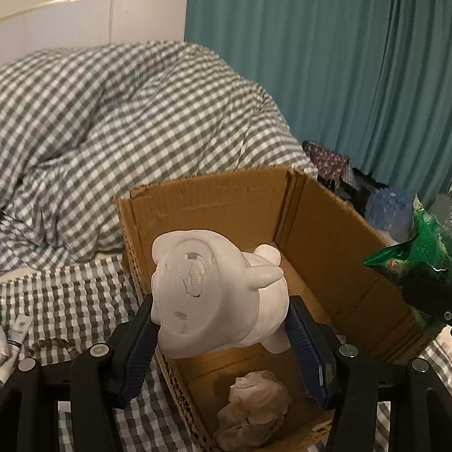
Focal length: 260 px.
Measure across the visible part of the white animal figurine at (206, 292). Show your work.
Physical size ≈ 5.1 cm
Edges: (152, 296), (287, 287)
Size in pixels = √((287 − 152)² + (296 − 287)²) = 135 px
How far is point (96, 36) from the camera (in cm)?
75.1
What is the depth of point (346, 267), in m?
0.280
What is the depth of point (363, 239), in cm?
24.8
